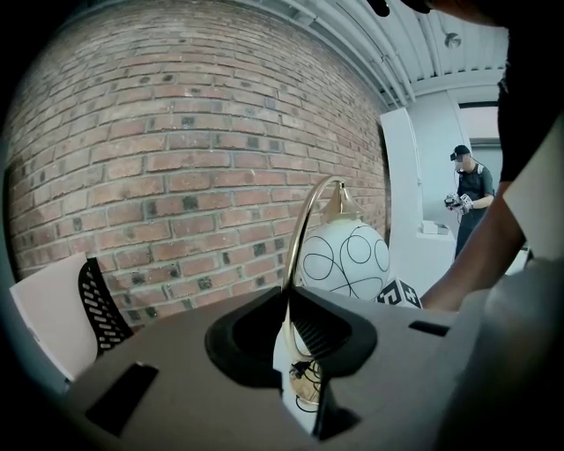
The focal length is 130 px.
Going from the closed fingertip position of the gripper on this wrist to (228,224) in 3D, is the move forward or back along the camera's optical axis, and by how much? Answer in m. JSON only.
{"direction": "forward", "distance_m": 0.260}

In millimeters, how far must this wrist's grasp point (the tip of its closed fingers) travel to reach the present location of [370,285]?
96

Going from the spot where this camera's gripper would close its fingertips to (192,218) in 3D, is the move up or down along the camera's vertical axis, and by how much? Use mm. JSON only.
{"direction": "up", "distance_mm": 68}

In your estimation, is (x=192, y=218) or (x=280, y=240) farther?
(x=280, y=240)

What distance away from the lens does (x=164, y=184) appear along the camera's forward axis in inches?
10.40

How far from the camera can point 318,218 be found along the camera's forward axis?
22.54 inches

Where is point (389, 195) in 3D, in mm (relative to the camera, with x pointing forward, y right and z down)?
(1176, 1118, -300)

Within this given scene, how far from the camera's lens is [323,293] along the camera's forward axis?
0.088 metres

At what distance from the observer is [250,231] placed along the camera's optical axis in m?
0.409

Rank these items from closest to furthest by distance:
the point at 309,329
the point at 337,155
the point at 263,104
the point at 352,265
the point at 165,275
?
the point at 309,329 → the point at 352,265 → the point at 165,275 → the point at 263,104 → the point at 337,155

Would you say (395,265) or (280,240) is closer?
(280,240)

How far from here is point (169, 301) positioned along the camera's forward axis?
282mm

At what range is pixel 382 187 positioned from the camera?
1.010m

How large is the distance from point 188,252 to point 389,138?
1590 millimetres

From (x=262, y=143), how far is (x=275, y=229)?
296 millimetres

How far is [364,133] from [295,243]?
1.141 meters

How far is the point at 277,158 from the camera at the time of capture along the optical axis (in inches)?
17.04

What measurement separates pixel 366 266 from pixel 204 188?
390 millimetres

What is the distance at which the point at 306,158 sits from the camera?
0.504 meters

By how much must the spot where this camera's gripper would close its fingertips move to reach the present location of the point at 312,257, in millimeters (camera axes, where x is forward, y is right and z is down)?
(37, 24, -15)

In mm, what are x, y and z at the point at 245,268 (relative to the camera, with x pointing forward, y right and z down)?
(409, -125, 143)

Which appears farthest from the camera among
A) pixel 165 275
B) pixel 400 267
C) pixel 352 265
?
pixel 400 267

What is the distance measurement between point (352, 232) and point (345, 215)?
0.023m

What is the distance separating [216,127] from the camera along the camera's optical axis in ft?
1.028

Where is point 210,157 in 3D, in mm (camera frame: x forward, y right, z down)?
(319, -206, -187)

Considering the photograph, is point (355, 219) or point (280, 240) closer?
point (355, 219)

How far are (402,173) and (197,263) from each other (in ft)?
4.874
